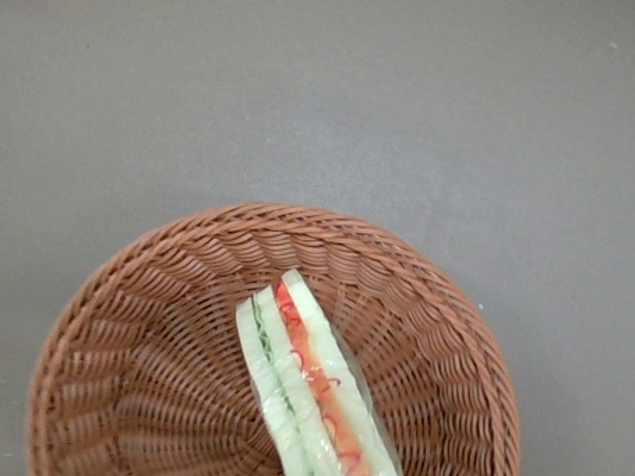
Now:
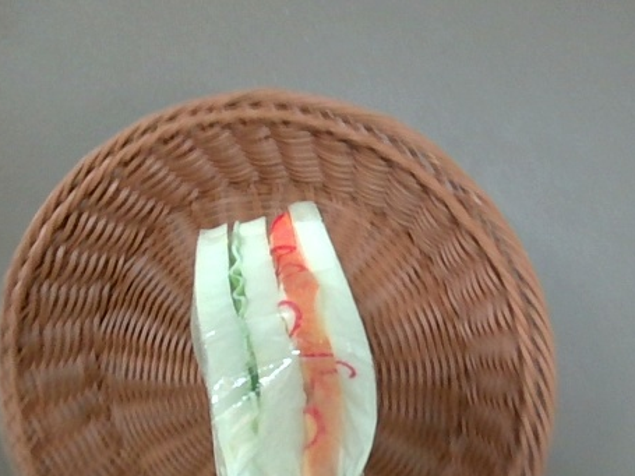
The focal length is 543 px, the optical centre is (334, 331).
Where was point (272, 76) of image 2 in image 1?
[242, 175]
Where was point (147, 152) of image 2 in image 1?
[146, 265]
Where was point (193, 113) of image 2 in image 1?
[184, 229]
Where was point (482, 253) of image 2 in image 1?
[444, 318]
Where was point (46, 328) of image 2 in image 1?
[70, 423]
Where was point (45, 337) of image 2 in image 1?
[70, 431]
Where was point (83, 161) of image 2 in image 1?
[89, 279]
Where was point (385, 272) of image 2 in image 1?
[363, 336]
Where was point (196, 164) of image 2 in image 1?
[187, 266]
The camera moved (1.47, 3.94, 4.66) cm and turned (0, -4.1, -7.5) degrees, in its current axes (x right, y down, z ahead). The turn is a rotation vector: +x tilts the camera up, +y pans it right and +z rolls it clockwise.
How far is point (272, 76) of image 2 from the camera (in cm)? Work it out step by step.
In image 1: (242, 175)
Lens distortion: small
Without the rotation = (242, 175) rotated by (0, 4.1, 7.5) degrees = (302, 168)
Disparity in y = 168 - 76 = 92 px
Pixels from centre = 168 - 331 = -163 px
Depth = (focal length * move down - pixels from centre * move ahead) / disparity = (543 * 3.94 - (-163) * 4.66) / 92 = (2139.42 - (-759.58)) / 92 = 2899 / 92 = 31.5 cm
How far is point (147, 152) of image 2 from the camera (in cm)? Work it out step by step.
In image 1: (146, 265)
Lens distortion: small
Without the rotation = (146, 265) rotated by (0, 4.1, 7.5) degrees = (198, 245)
Disparity in y = 245 - 152 = 93 px
Pixels from centre = 245 - 331 = -86 px
Depth = (focal length * move down - pixels from centre * move ahead) / disparity = (543 * 3.94 - (-86) * 4.66) / 93 = (2139.42 - (-400.76)) / 93 = 2540.18 / 93 = 27.3 cm
